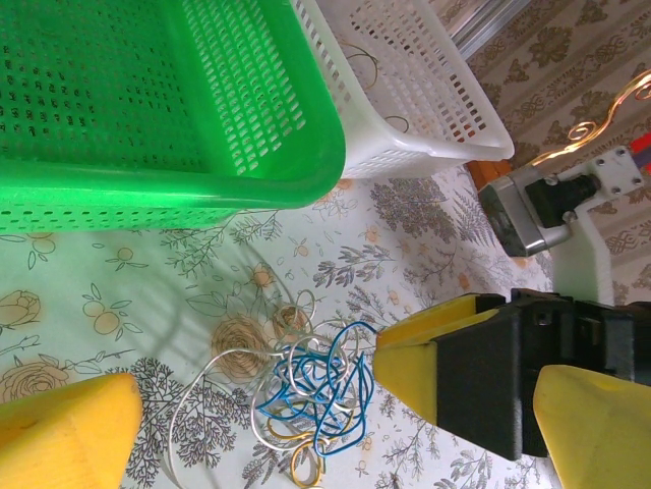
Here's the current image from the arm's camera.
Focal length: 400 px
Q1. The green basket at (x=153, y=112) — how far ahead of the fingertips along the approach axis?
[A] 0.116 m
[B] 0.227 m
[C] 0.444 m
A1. [B] 0.227 m

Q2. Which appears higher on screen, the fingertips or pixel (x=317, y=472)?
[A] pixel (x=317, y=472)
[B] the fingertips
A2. [B] the fingertips

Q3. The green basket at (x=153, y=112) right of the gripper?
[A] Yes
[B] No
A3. [B] No

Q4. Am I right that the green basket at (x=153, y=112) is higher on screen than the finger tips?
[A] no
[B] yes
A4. [B] yes

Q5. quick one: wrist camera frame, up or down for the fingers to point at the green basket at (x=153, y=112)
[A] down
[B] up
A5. [B] up

